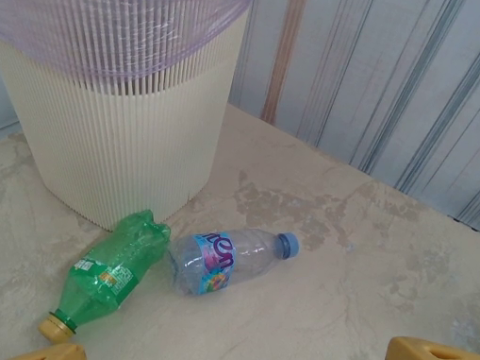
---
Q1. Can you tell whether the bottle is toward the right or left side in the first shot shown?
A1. Left

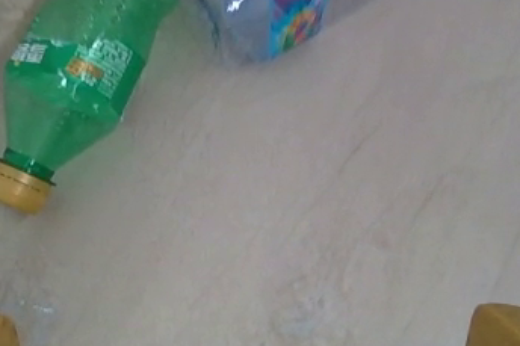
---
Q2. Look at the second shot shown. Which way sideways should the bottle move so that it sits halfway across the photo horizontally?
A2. Right

